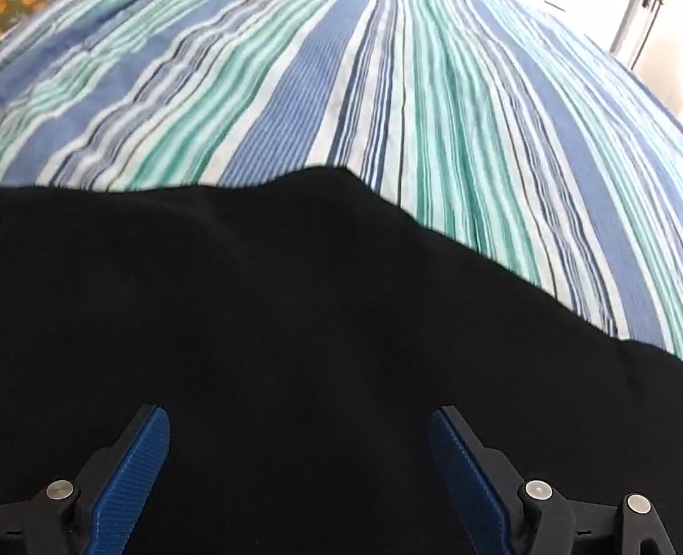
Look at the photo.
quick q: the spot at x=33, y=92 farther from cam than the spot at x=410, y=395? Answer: yes
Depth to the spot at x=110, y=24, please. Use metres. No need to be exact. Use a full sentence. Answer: The camera sees the spot at x=110, y=24 at a depth of 0.40 m.
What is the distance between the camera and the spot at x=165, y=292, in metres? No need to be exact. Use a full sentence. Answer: In this image, the depth of the spot at x=165, y=292 is roughly 0.18 m.
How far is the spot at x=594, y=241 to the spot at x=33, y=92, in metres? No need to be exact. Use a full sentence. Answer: The vector from the spot at x=594, y=241 to the spot at x=33, y=92 has a length of 0.60 m.
